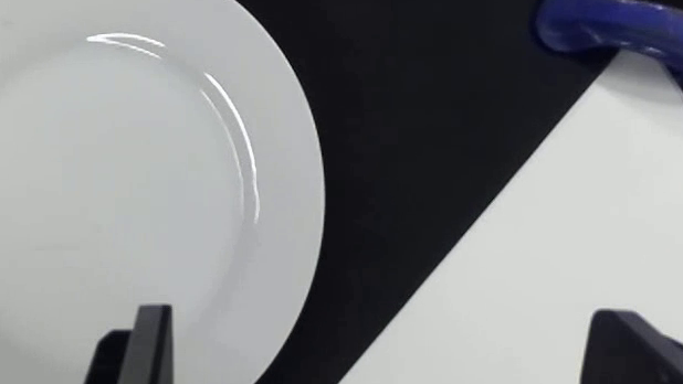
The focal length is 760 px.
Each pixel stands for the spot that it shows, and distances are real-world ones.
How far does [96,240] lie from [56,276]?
0.093ft

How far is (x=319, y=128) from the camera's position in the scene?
1.162 feet

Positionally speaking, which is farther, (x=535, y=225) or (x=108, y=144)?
(x=108, y=144)

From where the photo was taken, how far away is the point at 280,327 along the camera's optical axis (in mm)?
329

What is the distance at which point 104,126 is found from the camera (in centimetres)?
36.4

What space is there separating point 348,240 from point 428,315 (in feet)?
0.158

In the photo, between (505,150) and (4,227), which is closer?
(505,150)

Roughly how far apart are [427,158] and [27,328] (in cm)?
21.3

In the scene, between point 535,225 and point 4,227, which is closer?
point 535,225

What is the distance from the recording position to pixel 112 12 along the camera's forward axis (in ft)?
1.183

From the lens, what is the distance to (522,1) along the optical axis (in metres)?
0.344

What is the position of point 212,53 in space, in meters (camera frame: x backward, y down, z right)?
(-0.350, -0.064, -0.060)

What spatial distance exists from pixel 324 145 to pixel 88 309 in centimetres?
14.0

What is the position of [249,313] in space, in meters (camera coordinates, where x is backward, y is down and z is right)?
(-0.335, 0.055, -0.042)

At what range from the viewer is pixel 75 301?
0.358 metres

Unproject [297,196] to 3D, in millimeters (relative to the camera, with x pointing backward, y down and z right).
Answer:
(-335, 2, -20)

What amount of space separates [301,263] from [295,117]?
0.064 metres

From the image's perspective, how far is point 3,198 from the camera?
0.369 m

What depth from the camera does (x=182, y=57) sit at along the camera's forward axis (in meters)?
0.356

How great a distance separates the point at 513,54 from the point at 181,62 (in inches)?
5.84

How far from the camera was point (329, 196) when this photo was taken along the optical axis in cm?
35.1
